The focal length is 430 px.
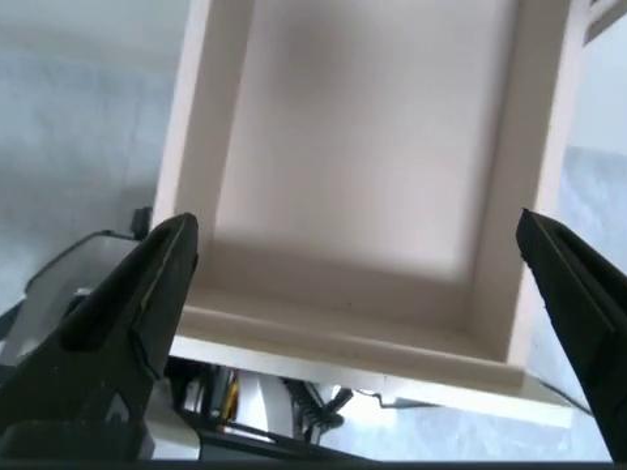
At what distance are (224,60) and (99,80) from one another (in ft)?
2.142

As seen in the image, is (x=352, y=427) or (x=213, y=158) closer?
(x=213, y=158)

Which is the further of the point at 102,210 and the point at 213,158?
the point at 102,210

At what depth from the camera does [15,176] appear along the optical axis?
3.038 ft

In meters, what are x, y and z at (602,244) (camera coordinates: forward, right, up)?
(0.815, 0.568, -0.019)

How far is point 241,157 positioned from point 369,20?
17.7 centimetres

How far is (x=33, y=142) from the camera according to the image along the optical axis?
0.917 meters

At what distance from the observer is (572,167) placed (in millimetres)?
820

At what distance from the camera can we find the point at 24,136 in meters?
0.918

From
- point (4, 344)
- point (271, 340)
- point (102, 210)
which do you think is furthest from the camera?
point (102, 210)

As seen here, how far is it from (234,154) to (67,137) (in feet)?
2.190

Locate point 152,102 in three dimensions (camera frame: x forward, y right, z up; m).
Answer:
(0.883, -0.328, 0.271)

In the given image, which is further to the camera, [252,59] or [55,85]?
[55,85]

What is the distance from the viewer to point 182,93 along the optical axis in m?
0.327

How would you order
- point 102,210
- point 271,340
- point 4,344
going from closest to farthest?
point 271,340 < point 4,344 < point 102,210

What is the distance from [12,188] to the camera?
3.044 feet

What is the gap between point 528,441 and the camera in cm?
81.4

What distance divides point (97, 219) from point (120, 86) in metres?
0.280

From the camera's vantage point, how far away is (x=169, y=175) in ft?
1.083

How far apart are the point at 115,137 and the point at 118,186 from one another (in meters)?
0.100

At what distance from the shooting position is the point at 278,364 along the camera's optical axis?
0.949 ft

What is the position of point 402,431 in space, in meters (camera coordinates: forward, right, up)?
(0.839, 0.178, -0.390)

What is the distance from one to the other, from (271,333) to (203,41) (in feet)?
0.741
